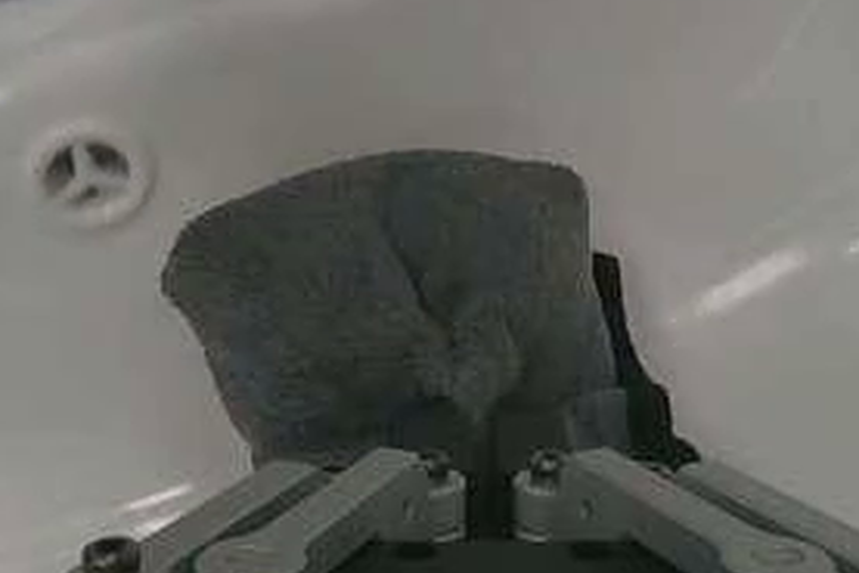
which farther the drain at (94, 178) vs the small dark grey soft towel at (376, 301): the drain
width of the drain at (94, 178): 0.024 m
